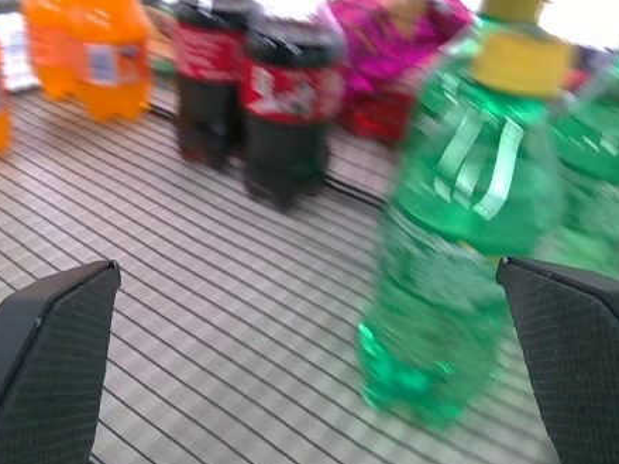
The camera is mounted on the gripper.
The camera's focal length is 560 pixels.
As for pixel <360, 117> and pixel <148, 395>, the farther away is pixel <360, 117>.
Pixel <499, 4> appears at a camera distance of 26.7 centimetres.
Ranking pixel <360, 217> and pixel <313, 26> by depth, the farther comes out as pixel <360, 217>.
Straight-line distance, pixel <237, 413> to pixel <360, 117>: 32.9 centimetres.
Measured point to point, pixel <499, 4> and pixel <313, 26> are 10.2 centimetres apart.
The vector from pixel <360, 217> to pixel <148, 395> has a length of 20.6 centimetres.
